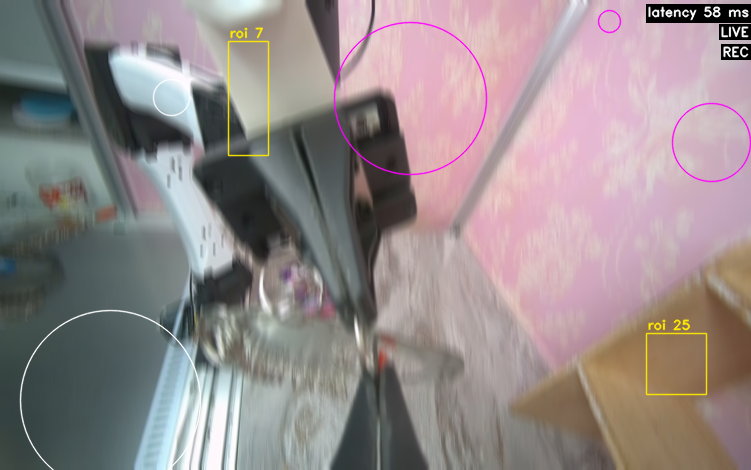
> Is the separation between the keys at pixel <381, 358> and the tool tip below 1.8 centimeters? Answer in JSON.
{"estimate": true}
